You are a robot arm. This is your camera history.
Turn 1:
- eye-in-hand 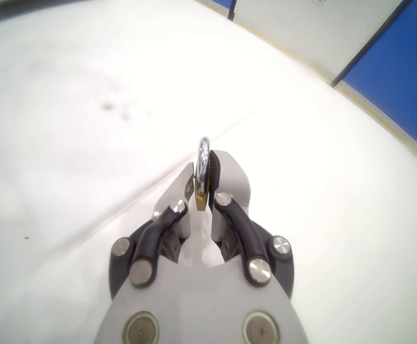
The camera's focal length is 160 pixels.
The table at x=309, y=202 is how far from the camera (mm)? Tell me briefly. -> Depth: 182mm.
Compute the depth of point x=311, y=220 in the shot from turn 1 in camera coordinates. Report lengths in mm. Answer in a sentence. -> It's roughly 172mm from the lens.
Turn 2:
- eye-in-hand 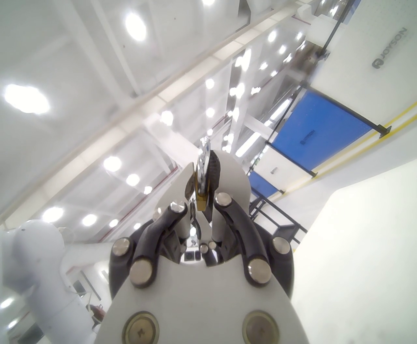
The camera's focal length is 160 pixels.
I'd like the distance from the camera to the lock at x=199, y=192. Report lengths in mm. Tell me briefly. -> Maybe 173mm.
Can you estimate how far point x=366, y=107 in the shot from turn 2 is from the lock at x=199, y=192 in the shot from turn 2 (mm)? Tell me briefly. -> About 2559mm.
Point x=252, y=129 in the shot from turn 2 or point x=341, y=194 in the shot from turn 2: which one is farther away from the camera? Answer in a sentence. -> That's point x=252, y=129 in the shot from turn 2.
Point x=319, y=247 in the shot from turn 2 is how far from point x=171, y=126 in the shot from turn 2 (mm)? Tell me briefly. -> Roughly 4140mm.
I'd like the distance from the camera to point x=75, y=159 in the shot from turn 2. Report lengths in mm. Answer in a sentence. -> It's about 2847mm away.
